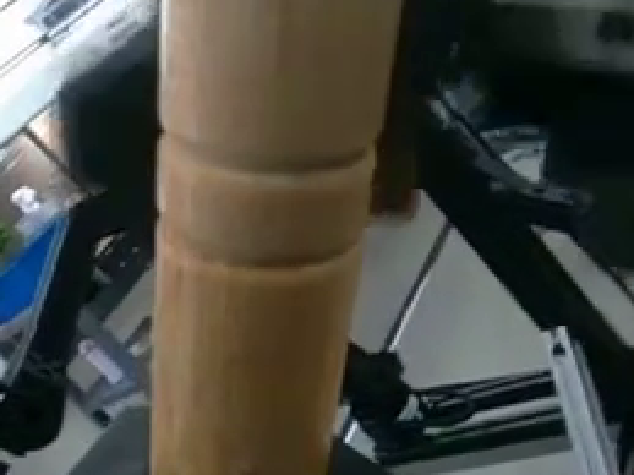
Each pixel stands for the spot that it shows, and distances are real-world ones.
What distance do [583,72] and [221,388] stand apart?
0.311 ft

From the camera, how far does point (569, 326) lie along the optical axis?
26.19 inches

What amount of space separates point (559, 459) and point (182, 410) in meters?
0.70

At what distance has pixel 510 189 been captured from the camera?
624 millimetres

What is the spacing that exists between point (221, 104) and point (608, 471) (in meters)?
0.65

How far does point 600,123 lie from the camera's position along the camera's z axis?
0.14 meters

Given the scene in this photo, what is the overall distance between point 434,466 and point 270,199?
81.2 centimetres

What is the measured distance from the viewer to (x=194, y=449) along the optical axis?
0.218 feet

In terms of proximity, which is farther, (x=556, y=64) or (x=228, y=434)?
(x=556, y=64)

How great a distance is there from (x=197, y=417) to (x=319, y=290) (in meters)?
0.01

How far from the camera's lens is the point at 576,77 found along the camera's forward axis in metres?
0.14

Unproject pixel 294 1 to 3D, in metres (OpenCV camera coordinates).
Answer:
(-0.002, -0.015, 0.053)

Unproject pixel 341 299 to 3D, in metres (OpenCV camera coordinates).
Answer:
(0.002, 0.005, 0.064)

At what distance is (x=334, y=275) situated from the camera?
63 millimetres

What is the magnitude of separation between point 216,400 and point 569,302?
626mm

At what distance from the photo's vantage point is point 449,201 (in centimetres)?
63.6

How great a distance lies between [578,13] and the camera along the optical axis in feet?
0.43

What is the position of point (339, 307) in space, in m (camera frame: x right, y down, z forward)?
(0.001, 0.006, 0.064)

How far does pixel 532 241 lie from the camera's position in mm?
639
